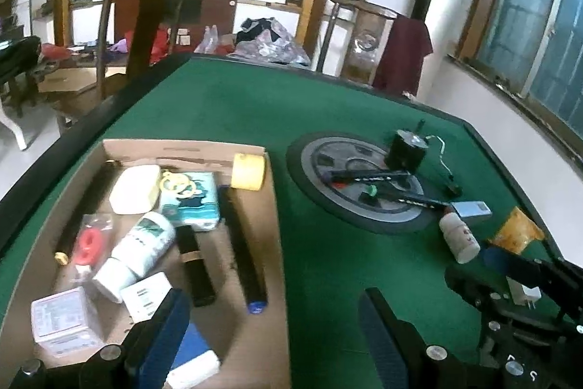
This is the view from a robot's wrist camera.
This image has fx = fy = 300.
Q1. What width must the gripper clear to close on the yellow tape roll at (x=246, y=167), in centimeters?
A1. It measures about 3.3cm.

